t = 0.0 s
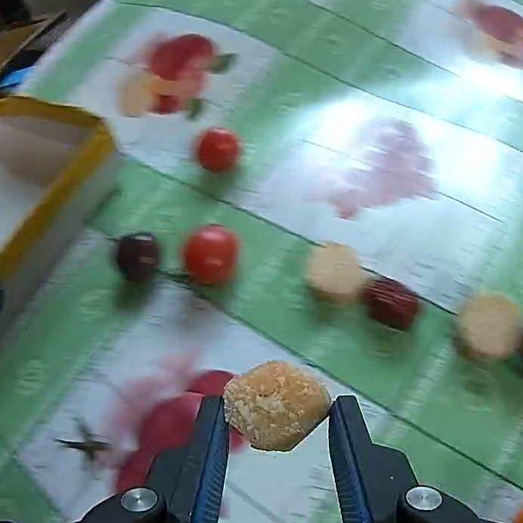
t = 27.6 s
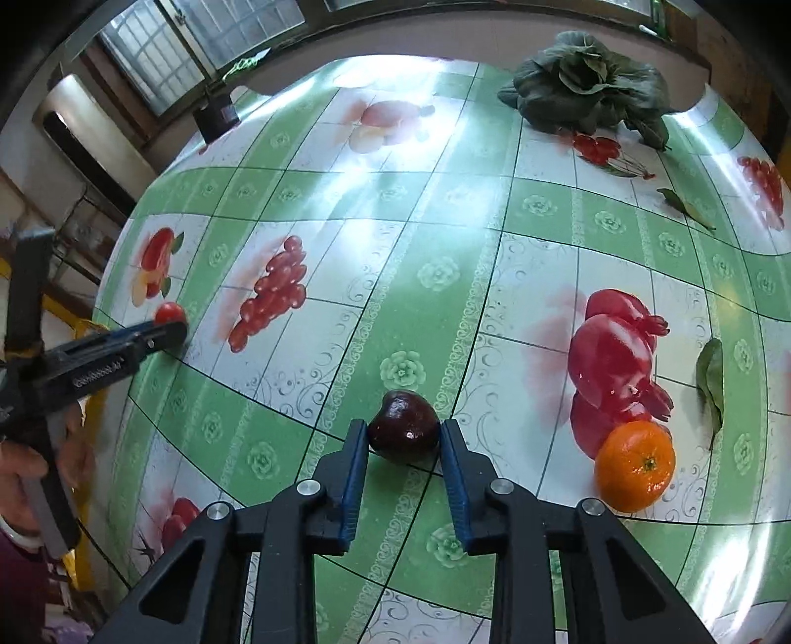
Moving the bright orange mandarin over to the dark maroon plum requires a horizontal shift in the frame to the left.
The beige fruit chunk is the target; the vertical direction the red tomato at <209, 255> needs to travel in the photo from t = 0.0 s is down.
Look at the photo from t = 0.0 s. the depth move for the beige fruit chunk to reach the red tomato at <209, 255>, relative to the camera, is farther
